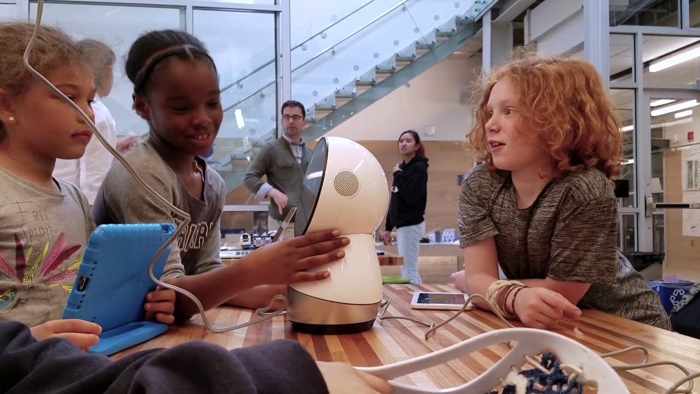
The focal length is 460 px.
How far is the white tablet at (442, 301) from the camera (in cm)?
94.3
